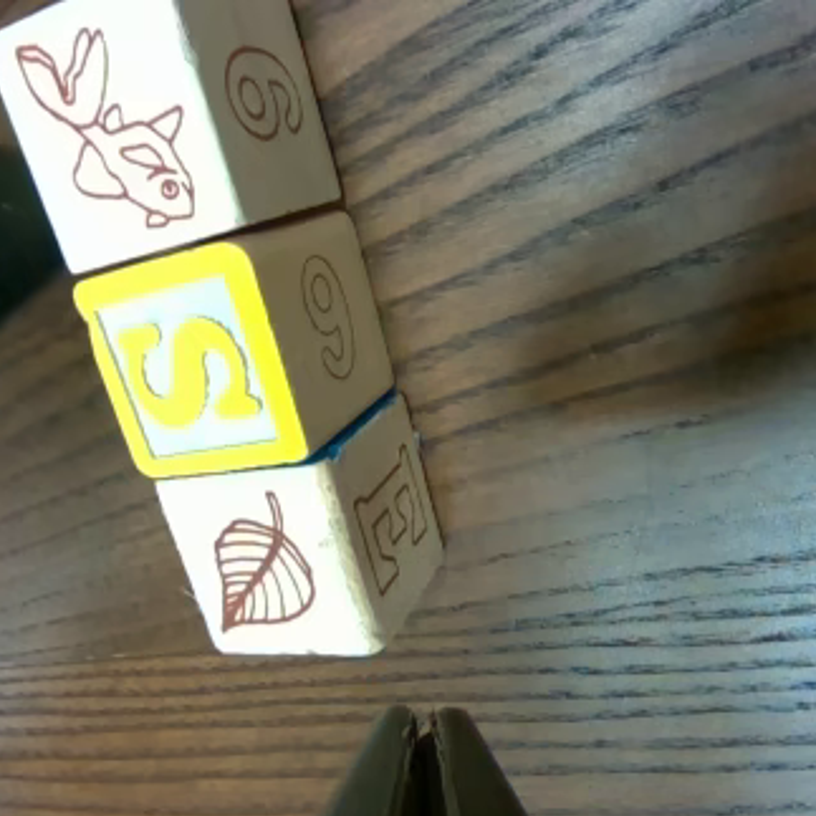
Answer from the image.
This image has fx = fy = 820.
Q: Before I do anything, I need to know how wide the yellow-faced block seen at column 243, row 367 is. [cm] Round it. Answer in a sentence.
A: The true width of the yellow-faced block seen at column 243, row 367 is 4 centimeters.
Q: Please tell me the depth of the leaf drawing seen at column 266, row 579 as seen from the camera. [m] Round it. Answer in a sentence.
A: The leaf drawing seen at column 266, row 579 is at a depth of 0.12 meters.
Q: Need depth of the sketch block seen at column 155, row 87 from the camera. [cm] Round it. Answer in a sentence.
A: Along the camera's viewing axis, the sketch block seen at column 155, row 87 is 10 centimeters out.
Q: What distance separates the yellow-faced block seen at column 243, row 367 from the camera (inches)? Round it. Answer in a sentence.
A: The range from the camera to the yellow-faced block seen at column 243, row 367 is 4 inches.
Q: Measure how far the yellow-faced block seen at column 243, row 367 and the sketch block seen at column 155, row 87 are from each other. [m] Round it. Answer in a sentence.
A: The segment joining the yellow-faced block seen at column 243, row 367 and the sketch block seen at column 155, row 87 has a length of 0.04 meters.
